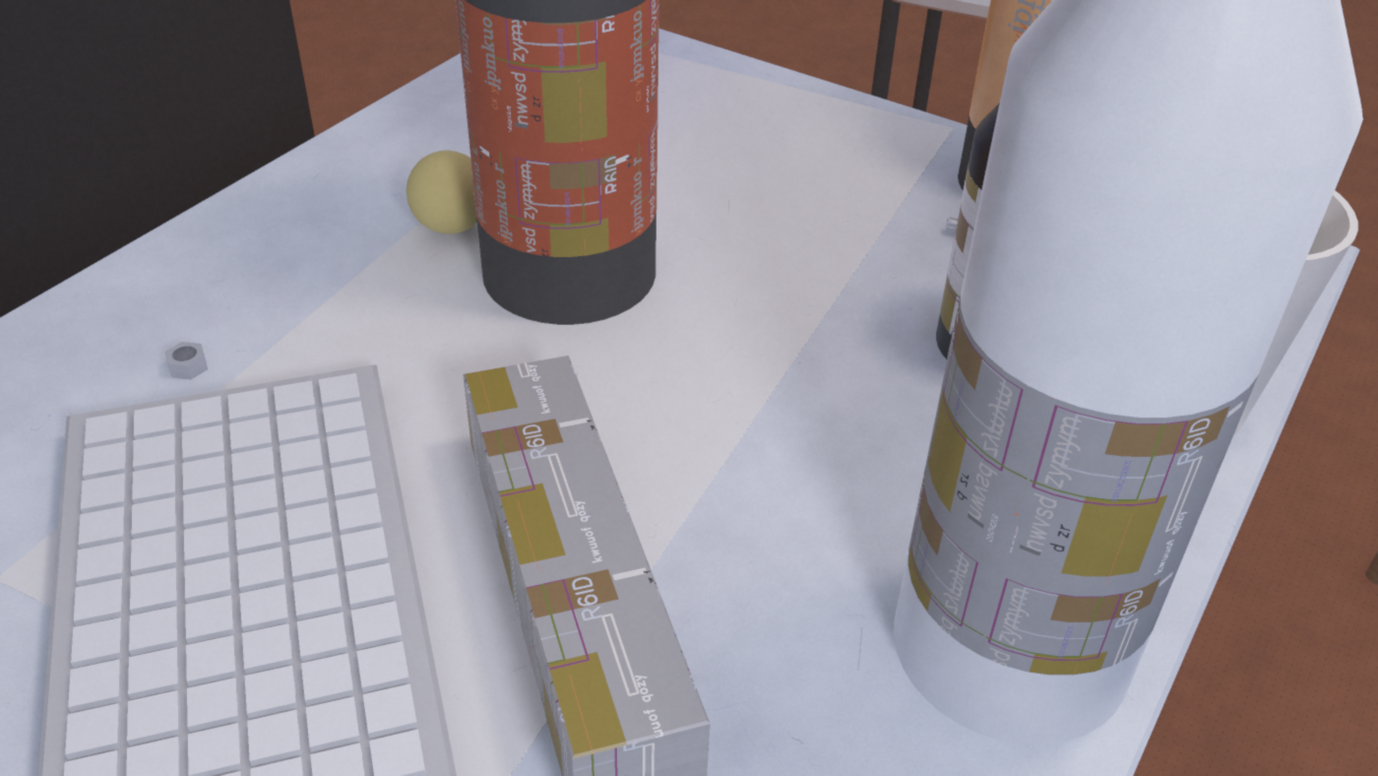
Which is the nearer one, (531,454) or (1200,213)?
(1200,213)

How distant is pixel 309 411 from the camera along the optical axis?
0.548m

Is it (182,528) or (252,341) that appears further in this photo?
(252,341)

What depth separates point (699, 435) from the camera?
568mm

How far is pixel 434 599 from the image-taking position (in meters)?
0.495

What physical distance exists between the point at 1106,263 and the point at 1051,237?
1.6 cm

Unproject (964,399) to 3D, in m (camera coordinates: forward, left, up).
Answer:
(0.388, -0.083, -0.003)

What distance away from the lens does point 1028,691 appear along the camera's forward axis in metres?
0.435

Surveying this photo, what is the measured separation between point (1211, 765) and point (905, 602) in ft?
3.987

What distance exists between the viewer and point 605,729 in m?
0.405

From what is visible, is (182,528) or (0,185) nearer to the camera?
(182,528)

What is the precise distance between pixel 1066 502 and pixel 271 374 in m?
0.372

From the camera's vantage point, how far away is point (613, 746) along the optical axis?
401 millimetres

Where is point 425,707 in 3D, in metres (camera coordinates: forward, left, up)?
(0.441, 0.090, -0.109)

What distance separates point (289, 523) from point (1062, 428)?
0.971 ft

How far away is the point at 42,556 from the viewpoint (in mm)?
506

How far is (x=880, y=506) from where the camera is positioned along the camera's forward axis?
53.9 cm
